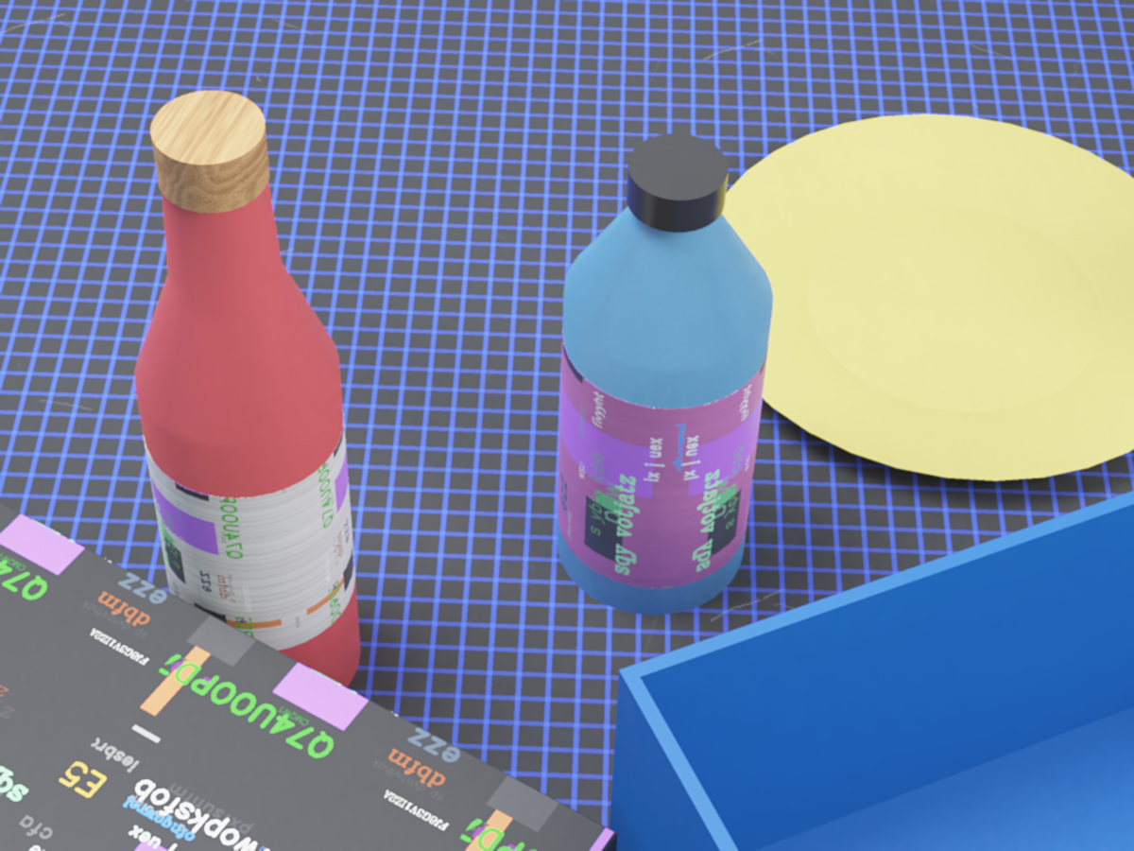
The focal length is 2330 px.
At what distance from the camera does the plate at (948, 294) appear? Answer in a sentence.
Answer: The camera is 90.4 cm from the plate at (948, 294).
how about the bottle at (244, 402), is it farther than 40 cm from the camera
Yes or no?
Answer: Yes.
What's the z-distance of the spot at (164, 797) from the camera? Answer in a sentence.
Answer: It's 67.1 cm away.
